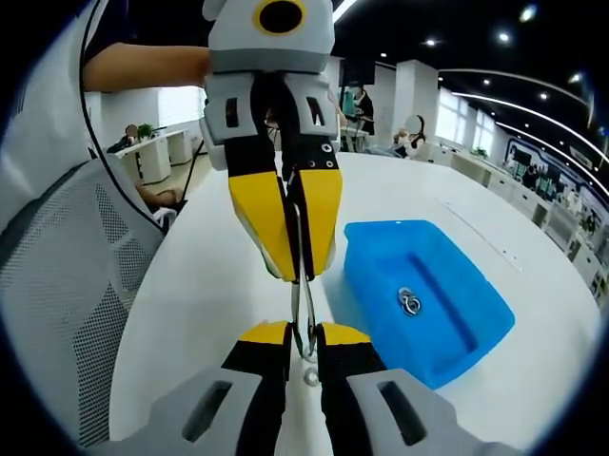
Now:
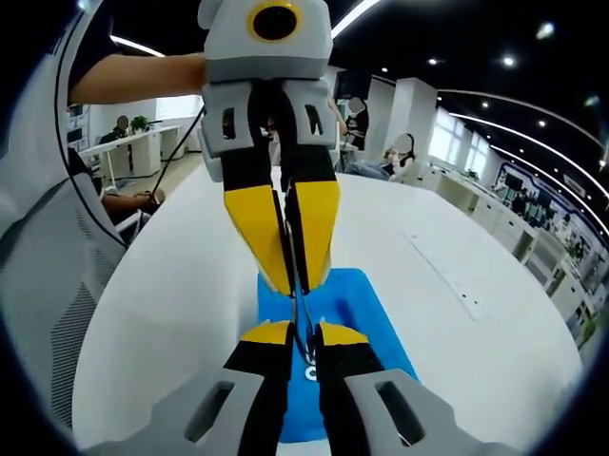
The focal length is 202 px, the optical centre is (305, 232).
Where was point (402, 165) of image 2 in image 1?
[413, 147]
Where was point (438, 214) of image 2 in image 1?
[461, 186]
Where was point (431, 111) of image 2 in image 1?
[434, 92]
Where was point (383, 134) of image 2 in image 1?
[389, 118]
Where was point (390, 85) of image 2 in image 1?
[391, 69]
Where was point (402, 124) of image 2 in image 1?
[407, 107]
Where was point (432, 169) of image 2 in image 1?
[442, 149]
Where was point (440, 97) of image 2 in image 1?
[441, 77]
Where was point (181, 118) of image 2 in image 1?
[186, 122]
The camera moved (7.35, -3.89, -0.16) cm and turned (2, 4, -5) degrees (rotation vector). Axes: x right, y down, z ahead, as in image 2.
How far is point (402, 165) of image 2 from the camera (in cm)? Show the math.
Match in image 1: (413, 147)
Lens distortion: too large to triangulate
Depth by eye ~ 200.4 cm
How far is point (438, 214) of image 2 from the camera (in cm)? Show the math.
Match in image 1: (461, 186)
Lens distortion: too large to triangulate
Depth by eye ~ 65.6 cm
